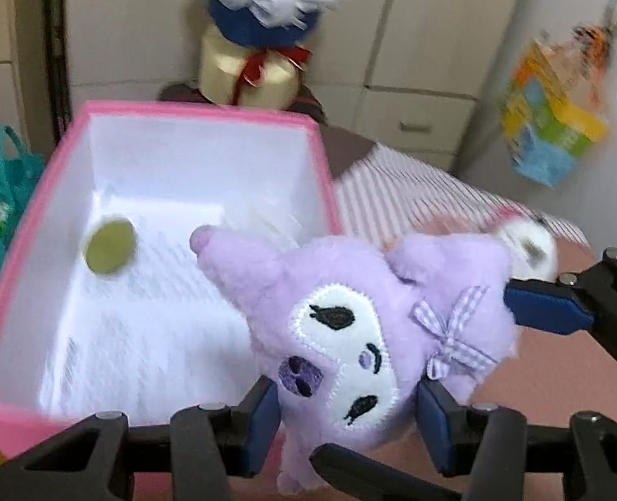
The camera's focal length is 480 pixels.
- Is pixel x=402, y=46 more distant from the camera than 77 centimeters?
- Yes.
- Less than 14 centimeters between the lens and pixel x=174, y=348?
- No.
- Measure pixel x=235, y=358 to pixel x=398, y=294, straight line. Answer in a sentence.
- As the crow flies, pixel x=235, y=358 to pixel x=398, y=294 is 22.2 centimeters.
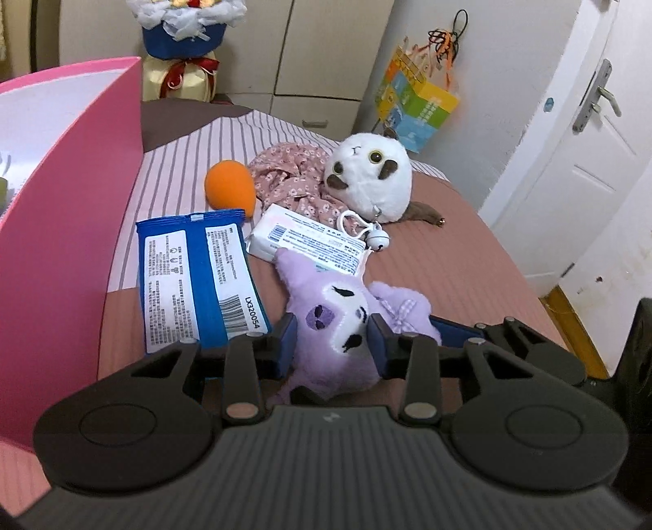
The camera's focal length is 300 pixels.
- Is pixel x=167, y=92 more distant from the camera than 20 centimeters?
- Yes.
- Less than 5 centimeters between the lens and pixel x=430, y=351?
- No.
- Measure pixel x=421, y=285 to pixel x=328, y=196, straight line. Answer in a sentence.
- As the crow flies, pixel x=421, y=285 to pixel x=328, y=196 is 10.7 centimeters.
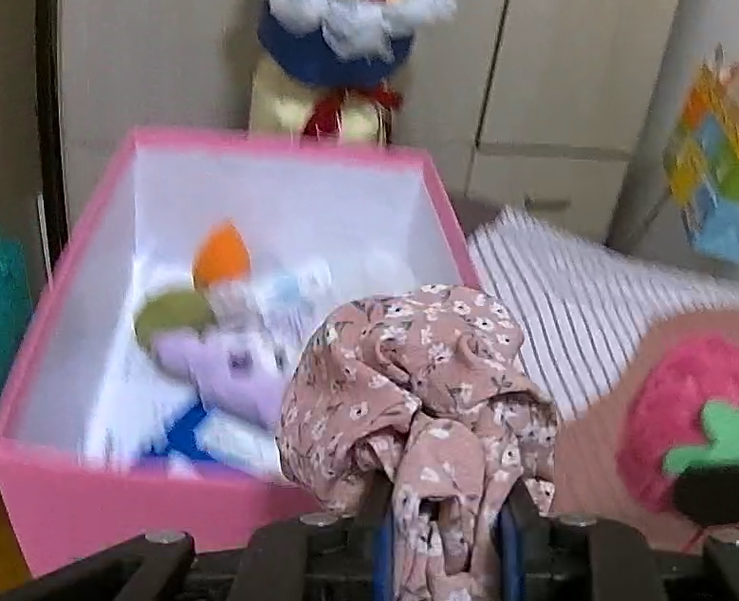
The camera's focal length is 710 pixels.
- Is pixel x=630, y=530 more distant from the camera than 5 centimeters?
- Yes.
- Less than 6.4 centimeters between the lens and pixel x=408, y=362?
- No.
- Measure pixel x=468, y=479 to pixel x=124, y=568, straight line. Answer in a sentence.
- As the crow flies, pixel x=468, y=479 to pixel x=124, y=568 is 6.4 centimeters.
